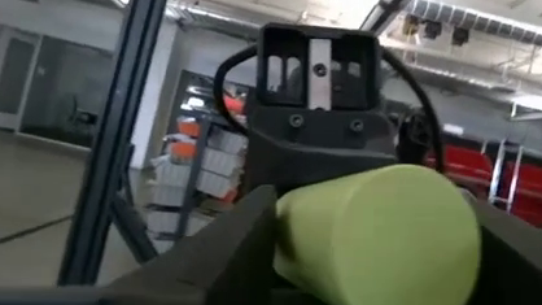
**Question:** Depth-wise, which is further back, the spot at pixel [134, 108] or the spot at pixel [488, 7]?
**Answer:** The spot at pixel [488, 7]

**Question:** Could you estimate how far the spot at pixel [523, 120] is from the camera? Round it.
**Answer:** Approximately 15 ft

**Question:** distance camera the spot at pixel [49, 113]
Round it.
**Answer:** Approximately 17 ft

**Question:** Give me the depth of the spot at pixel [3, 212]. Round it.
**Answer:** Approximately 11 ft

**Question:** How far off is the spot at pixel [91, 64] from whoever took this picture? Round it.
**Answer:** Approximately 17 ft

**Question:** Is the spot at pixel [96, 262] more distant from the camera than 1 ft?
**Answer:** Yes

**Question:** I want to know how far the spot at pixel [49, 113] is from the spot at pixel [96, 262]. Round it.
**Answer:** Approximately 17 ft

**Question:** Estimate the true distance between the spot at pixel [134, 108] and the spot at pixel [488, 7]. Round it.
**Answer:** Approximately 13 ft

